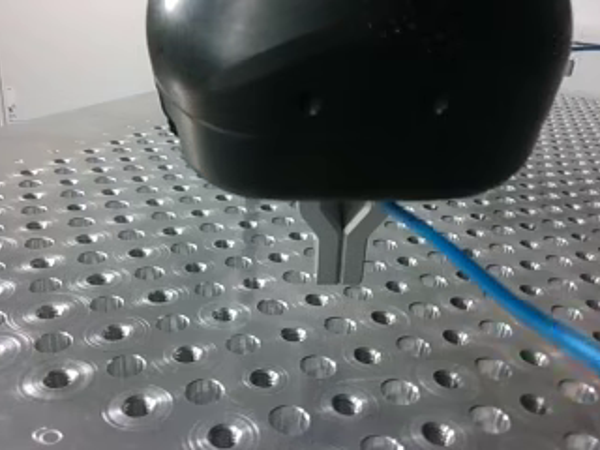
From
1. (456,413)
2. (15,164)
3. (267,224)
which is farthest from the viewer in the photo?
(15,164)

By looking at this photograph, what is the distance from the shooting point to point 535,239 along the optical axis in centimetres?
22.6

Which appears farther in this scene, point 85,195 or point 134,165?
point 134,165

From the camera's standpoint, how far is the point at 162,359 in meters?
0.134

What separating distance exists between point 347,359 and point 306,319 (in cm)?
1.9

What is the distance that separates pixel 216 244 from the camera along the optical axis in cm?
19.6

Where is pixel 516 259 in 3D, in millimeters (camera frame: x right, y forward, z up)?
(78, 206, -13)

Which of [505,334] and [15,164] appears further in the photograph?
[15,164]

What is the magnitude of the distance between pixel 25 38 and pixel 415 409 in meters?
1.561

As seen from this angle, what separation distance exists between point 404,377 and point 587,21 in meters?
1.302

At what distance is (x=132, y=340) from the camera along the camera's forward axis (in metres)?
0.140

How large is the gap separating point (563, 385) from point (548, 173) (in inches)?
7.97

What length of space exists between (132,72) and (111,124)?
111.7cm

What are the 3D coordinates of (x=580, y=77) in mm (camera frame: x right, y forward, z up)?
(503, 1039, 264)

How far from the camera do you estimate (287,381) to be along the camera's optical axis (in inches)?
5.16

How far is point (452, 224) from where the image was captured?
0.233 metres

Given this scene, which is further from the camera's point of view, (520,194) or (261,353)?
(520,194)

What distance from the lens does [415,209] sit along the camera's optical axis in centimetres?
24.6

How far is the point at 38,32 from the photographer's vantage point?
4.614 feet

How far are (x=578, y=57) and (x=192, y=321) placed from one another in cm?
107.5

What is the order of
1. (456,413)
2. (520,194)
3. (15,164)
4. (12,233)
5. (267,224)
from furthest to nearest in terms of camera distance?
1. (520,194)
2. (15,164)
3. (267,224)
4. (12,233)
5. (456,413)

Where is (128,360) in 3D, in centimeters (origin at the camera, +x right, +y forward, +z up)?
(-4.0, 13.3, -3.2)

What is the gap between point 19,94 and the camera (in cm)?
149.8
